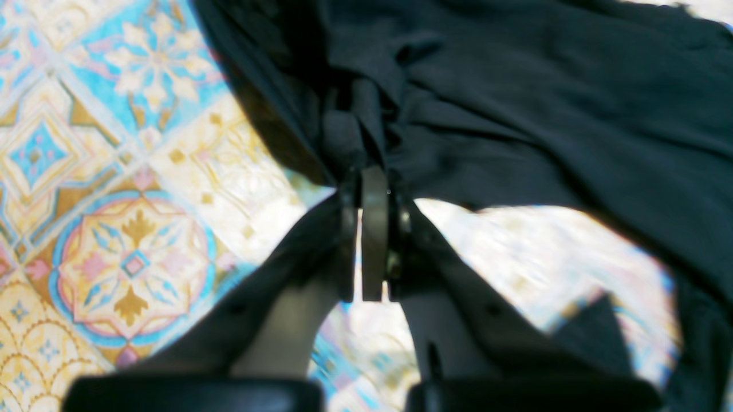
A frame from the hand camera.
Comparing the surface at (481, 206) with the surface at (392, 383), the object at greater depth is the surface at (481, 206).
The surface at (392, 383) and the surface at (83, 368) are seventeen centimetres apart.
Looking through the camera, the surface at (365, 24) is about twenty-two centimetres away.
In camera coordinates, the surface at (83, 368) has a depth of sixteen centimetres.
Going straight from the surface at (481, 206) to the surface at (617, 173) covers eleven centimetres.
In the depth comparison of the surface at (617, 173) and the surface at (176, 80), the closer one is the surface at (176, 80).
